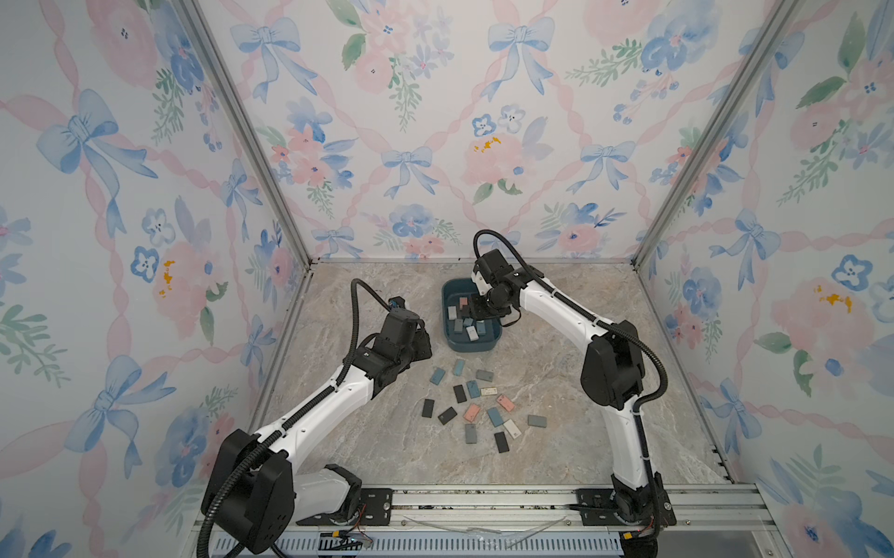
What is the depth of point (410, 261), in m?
1.24
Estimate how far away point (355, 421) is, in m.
0.87
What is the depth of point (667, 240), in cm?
111.3
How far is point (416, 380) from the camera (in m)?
0.95
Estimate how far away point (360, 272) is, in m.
1.19
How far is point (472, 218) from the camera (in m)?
1.14
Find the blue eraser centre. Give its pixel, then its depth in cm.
(474, 390), 92.2 cm
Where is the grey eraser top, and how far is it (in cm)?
(483, 375), 95.5 cm
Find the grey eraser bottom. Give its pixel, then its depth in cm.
(471, 429), 86.1 cm
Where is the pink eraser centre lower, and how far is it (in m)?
(472, 411), 0.887 m
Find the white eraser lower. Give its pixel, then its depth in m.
(510, 425), 0.865 m
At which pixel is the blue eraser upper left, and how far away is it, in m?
(436, 376), 0.949 m
